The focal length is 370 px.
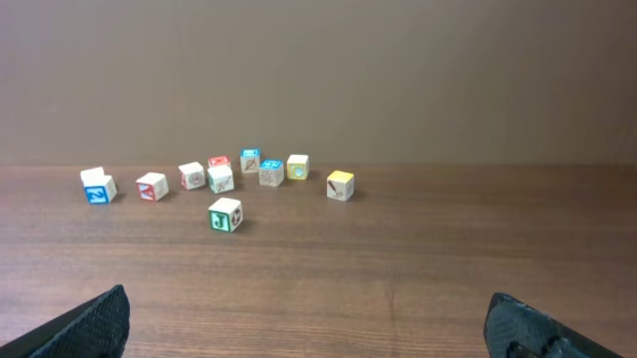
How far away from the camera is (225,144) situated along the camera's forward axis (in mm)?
628

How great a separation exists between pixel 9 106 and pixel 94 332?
2.368 feet

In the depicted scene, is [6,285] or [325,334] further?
[6,285]

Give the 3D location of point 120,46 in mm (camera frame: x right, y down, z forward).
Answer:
(-306, -205, 555)

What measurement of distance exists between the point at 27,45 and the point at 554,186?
0.838 metres

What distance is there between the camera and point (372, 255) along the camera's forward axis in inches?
16.38

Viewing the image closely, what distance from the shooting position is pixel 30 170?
0.625m

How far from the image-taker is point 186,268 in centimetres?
39.6

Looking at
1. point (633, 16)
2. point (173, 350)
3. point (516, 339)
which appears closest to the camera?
point (516, 339)

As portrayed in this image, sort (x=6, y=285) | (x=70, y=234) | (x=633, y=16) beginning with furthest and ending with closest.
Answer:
(x=633, y=16) > (x=70, y=234) > (x=6, y=285)

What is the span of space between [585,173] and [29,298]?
0.768 metres

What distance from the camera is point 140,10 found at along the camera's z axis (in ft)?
1.743

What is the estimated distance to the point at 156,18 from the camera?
53.6cm

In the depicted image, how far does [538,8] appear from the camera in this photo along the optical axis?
52.6 centimetres

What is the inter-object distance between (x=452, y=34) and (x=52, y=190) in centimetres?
65.3

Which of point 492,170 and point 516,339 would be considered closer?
point 516,339

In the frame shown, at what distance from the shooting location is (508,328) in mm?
86

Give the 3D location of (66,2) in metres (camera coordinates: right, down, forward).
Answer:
(-0.372, -0.260, 0.526)

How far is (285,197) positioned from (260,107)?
16.2cm

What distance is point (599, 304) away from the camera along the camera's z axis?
351 mm

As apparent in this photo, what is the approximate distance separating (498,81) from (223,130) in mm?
444

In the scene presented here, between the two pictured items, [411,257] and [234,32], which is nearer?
[411,257]

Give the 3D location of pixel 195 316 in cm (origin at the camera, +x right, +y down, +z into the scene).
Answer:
(-11.3, 12.6, 33.8)
